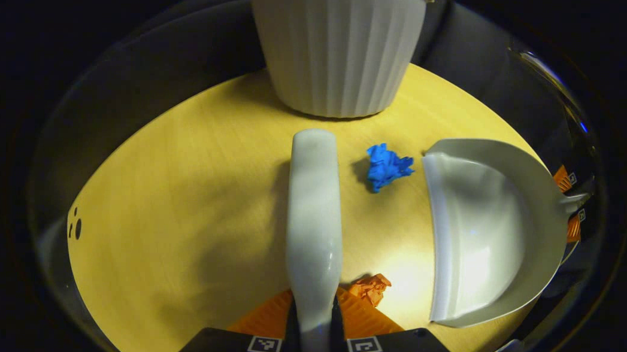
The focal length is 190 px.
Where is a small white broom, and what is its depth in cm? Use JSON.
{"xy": [314, 212], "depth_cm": 12.5}
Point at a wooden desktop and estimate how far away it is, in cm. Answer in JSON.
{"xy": [169, 224], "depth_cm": 16.5}
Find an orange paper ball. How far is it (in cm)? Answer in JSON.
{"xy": [371, 287], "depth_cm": 12.9}
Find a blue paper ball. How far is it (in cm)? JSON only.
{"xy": [387, 167], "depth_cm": 16.2}
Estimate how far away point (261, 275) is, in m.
0.145
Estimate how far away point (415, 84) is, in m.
0.259
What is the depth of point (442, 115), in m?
0.218
